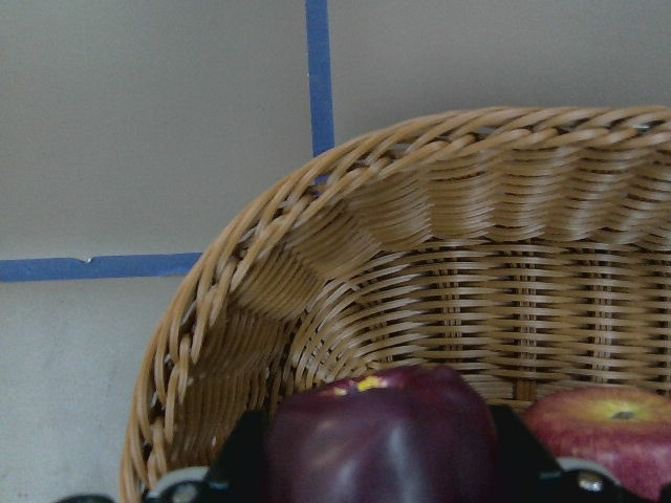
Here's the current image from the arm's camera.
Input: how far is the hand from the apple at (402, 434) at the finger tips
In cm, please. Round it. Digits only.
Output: 3
